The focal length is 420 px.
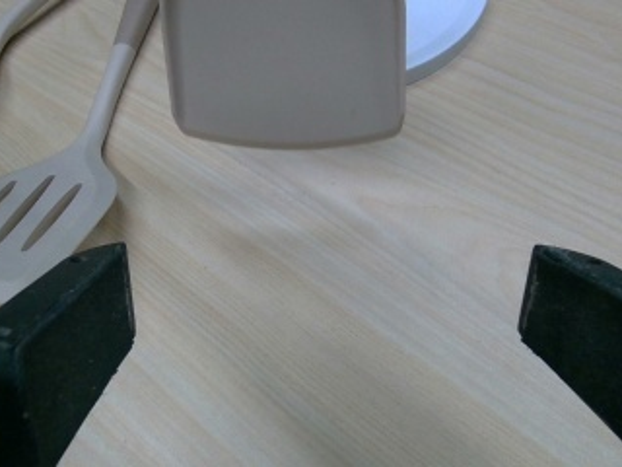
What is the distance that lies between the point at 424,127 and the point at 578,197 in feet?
0.28

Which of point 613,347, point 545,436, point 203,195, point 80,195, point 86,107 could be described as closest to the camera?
point 613,347

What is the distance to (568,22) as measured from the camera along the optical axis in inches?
10.99

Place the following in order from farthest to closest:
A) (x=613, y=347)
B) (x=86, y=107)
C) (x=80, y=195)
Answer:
(x=86, y=107)
(x=80, y=195)
(x=613, y=347)

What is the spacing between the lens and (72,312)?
0.07 metres

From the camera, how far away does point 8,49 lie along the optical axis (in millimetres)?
296

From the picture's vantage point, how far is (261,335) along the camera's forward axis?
197 millimetres

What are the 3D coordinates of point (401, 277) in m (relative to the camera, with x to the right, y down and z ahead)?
(0.043, 0.021, 0.207)

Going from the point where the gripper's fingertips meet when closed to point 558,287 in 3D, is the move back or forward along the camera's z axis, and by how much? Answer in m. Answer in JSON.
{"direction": "back", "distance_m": 0.023}

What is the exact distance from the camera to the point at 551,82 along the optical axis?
0.845 feet

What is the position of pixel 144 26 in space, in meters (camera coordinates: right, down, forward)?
(-0.117, -0.146, 0.290)

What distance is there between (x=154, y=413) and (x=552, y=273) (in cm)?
16.7

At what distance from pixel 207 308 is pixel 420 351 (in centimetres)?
10.2

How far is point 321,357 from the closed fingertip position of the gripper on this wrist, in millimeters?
93

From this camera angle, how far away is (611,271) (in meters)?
0.08

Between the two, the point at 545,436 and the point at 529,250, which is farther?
the point at 529,250

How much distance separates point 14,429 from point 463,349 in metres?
0.17

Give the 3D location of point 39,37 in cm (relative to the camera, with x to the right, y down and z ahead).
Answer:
(-20.1, -14.5, 30.0)

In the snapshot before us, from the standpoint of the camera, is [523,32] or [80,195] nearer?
[80,195]

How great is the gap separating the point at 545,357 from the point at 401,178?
14.9 centimetres

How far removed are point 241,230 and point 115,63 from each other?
0.15 m

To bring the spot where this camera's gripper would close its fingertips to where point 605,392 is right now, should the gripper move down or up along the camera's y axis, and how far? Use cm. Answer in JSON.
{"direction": "down", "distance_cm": 2.2}

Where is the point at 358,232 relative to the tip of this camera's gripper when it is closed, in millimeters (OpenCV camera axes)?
(21, -7, 106)

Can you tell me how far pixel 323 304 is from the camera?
20.2 cm

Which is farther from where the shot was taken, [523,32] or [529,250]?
[523,32]

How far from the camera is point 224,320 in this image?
0.20 metres

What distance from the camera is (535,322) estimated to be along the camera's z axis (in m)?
0.10
